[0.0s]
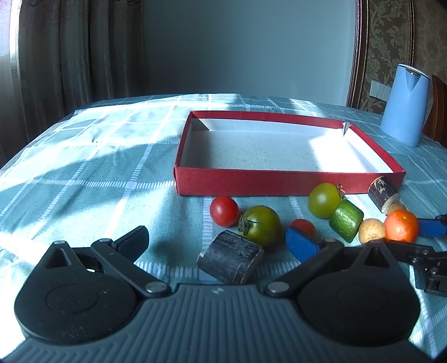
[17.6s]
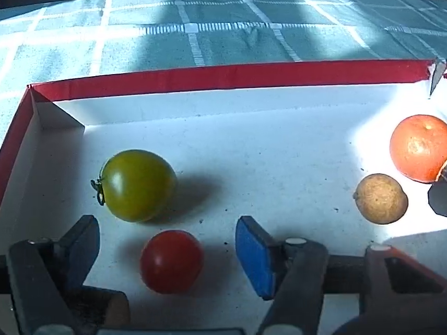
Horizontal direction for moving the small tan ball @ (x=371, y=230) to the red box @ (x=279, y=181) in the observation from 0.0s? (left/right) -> left
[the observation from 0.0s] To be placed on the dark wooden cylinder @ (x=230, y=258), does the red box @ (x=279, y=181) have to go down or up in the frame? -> down
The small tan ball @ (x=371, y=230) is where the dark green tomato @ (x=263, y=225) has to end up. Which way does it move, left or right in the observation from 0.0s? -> right
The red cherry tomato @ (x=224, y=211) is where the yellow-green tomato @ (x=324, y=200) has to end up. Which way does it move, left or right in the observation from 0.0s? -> left
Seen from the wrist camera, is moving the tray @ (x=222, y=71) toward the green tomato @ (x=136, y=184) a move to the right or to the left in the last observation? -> left
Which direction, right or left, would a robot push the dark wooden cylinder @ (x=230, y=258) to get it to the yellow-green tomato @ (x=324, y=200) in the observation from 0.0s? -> right
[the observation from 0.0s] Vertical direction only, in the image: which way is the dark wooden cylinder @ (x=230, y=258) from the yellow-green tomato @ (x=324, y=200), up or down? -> down
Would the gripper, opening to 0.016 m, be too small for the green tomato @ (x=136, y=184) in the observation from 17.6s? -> yes
